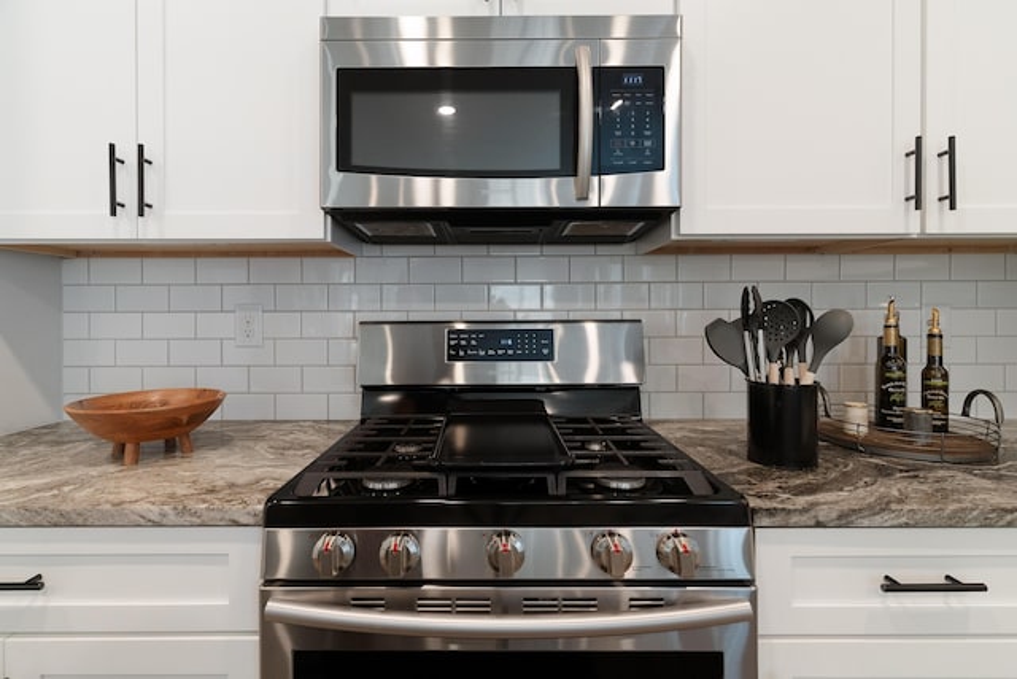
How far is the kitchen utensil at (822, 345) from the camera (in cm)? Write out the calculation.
Edges: (851, 314), (799, 382)
Physical size: about 19.5 cm
Size in pixels = sqrt((851 - 799)^2 + (382 - 314)^2) = 86 px
Focal length: about 570 px
Distance = focal length * physical size / size in pixels = 570 * 19.5 / 86 = 129.2 cm
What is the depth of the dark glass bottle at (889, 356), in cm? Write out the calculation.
Edges: (893, 298), (890, 428)
Physical size: about 32.2 cm
Size in pixels = sqrt((893 - 890)^2 + (428 - 298)^2) = 130 px
Distance = focal length * physical size / size in pixels = 570 * 32.2 / 130 = 141.2 cm
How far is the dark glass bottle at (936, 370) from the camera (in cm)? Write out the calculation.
Edges: (935, 307), (935, 431)
Physical size: about 30.8 cm
Size in pixels = 431 - 307 = 124 px
Distance = focal length * physical size / size in pixels = 570 * 30.8 / 124 = 141.6 cm
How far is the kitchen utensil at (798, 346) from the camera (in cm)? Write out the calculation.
Edges: (799, 298), (802, 384)
Physical size: about 18.7 cm
Size in pixels = sqrt((802 - 799)^2 + (384 - 298)^2) = 86 px
Distance = focal length * physical size / size in pixels = 570 * 18.7 / 86 = 123.9 cm
